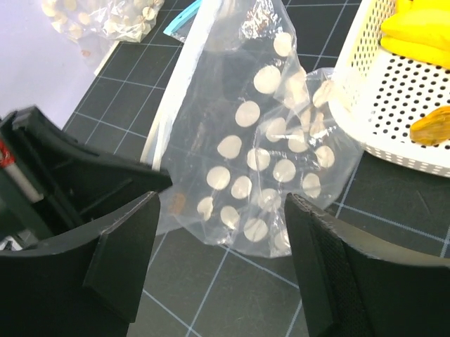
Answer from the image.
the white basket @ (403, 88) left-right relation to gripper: right
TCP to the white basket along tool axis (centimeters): 22
